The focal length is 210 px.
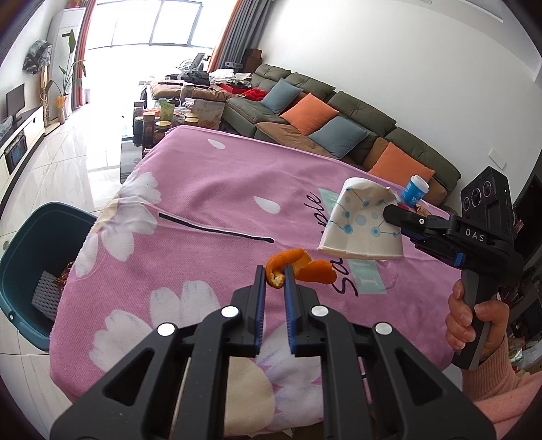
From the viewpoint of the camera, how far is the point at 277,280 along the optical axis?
116 mm

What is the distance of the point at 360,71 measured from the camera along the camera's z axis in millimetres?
1544

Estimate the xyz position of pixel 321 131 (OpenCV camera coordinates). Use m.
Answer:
(0.388, -0.709, 1.587)

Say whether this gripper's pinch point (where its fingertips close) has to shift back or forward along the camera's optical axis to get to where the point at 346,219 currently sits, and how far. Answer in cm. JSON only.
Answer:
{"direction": "forward", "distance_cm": 4.2}

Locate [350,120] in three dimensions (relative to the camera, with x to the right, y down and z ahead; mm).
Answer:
(635, -807, 1529)

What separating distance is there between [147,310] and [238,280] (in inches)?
3.06

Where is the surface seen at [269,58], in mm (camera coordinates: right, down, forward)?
(-67, -2409, 2484)

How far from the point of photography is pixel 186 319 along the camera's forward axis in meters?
0.122

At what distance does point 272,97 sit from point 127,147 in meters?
1.635

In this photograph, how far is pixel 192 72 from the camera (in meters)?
2.112

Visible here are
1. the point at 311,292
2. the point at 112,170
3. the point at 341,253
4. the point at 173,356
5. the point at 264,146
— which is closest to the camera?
the point at 173,356

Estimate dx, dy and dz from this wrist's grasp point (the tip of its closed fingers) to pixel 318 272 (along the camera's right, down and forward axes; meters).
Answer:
(0.029, 0.002, 0.001)

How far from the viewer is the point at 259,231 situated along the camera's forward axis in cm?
20.8

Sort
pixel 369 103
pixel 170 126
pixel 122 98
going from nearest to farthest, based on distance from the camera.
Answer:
1. pixel 170 126
2. pixel 369 103
3. pixel 122 98

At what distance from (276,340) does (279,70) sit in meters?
2.779

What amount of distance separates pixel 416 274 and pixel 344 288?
0.484 ft

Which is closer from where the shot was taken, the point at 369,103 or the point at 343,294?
the point at 343,294

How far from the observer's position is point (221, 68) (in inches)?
102.43

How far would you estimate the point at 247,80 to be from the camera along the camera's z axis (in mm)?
2365

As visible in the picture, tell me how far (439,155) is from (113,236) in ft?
5.777

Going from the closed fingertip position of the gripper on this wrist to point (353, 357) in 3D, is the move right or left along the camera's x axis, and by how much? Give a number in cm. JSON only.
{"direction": "right", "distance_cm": 2.5}

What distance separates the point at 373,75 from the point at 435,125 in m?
0.761

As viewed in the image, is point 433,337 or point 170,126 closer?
point 433,337

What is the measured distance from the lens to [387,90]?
139.8 centimetres

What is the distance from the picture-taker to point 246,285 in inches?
6.36

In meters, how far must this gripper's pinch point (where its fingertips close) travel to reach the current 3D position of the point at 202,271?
0.064
